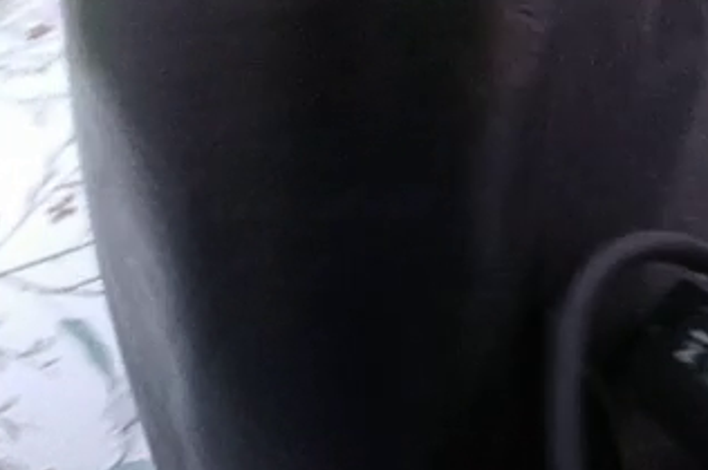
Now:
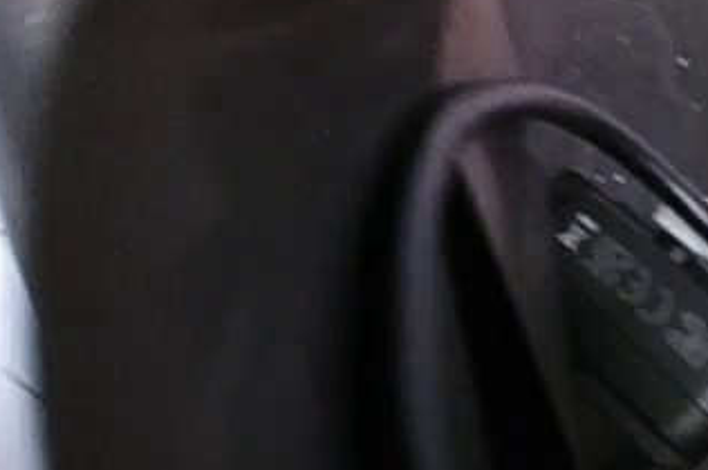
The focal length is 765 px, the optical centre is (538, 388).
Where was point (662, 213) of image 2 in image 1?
moved
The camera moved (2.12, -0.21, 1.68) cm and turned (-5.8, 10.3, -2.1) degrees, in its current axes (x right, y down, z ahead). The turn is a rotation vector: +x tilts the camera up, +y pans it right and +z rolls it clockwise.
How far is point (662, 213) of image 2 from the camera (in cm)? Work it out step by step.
Match in image 1: it moved, so can't triangulate
Depth ≈ 11.5 cm
